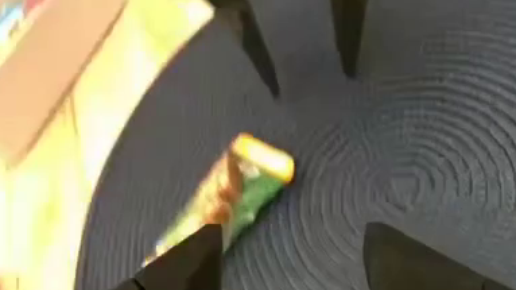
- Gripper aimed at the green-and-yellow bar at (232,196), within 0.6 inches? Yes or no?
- No
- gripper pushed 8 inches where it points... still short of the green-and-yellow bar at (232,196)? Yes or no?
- No
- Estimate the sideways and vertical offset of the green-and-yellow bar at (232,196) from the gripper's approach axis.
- 0.9 inches left and 1.2 inches down
